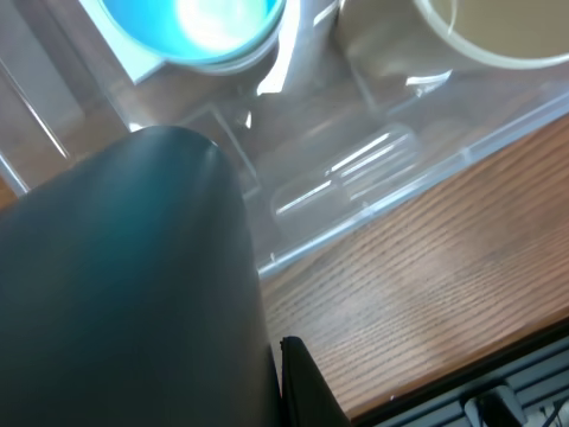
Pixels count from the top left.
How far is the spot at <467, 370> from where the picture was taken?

14.2 inches

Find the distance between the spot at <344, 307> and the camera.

13.6 inches

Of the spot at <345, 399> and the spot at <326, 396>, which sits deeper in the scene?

the spot at <345, 399>

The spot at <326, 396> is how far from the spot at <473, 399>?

14.0 inches

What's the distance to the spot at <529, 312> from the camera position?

13.9 inches

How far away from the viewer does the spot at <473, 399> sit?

13.7 inches

